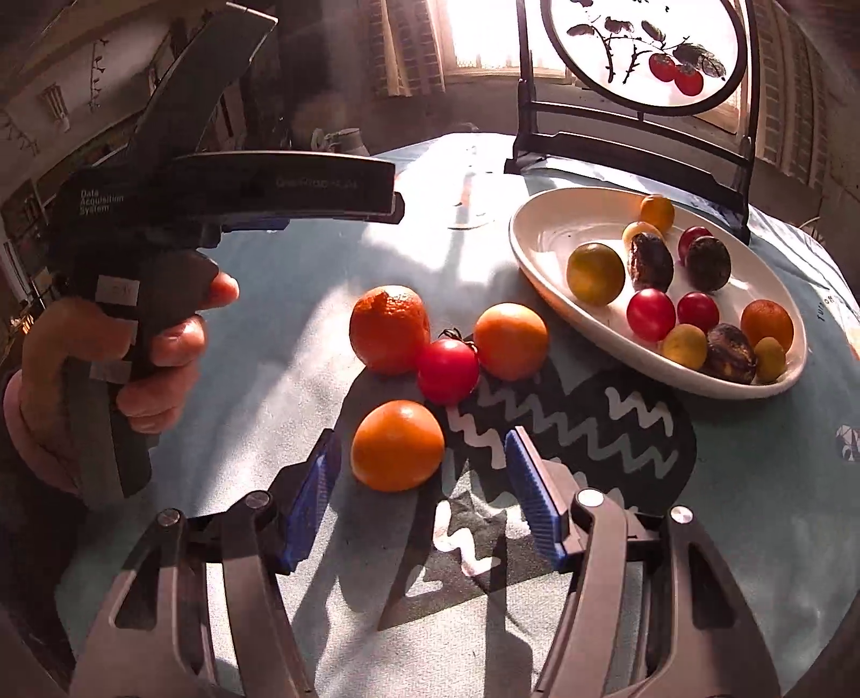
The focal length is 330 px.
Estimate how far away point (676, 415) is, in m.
0.134
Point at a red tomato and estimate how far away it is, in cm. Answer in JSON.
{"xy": [446, 371], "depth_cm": 15.4}
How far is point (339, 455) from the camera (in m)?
0.119
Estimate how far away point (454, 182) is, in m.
0.375
